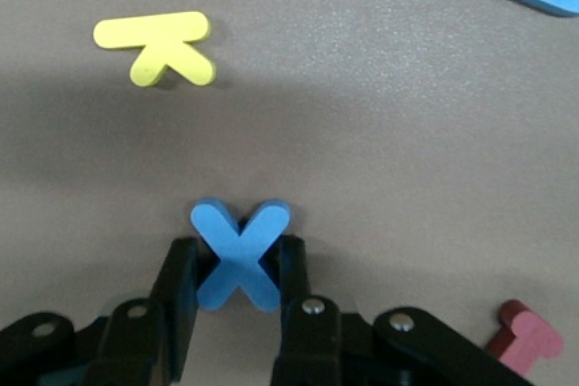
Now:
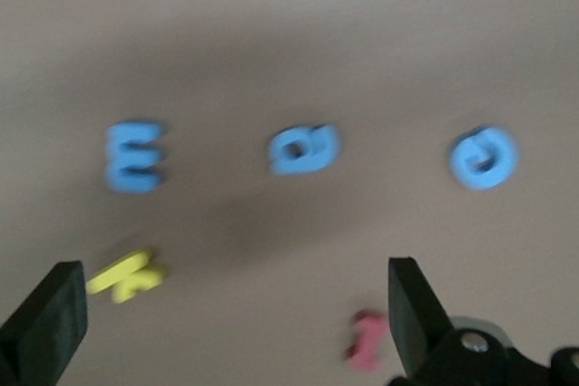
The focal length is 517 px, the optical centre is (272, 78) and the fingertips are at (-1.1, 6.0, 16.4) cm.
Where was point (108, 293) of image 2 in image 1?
[127, 59]
